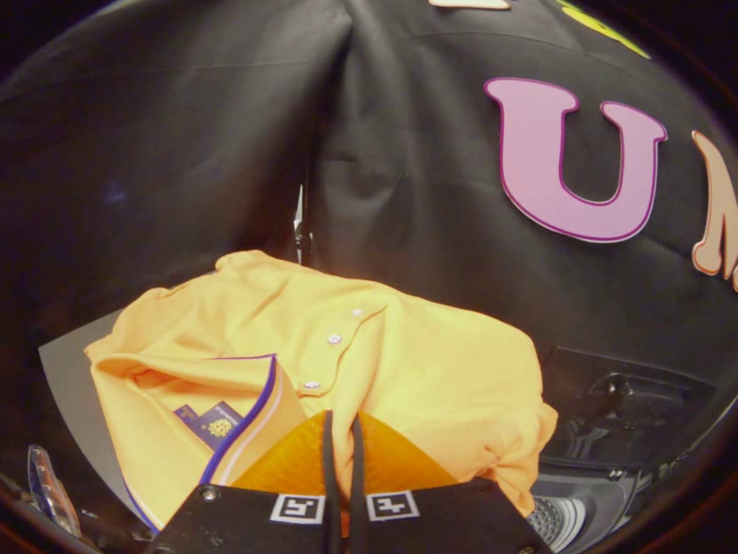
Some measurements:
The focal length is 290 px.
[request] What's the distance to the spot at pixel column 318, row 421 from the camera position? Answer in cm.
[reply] Approximately 11.7 centimeters
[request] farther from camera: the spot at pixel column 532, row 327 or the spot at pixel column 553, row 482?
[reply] The spot at pixel column 532, row 327
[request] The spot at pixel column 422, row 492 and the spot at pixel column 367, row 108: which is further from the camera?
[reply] The spot at pixel column 367, row 108
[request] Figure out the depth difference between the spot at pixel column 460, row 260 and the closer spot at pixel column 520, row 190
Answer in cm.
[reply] Approximately 9.8 centimeters
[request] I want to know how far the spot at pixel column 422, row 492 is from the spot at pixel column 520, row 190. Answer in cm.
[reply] Approximately 48.5 centimeters
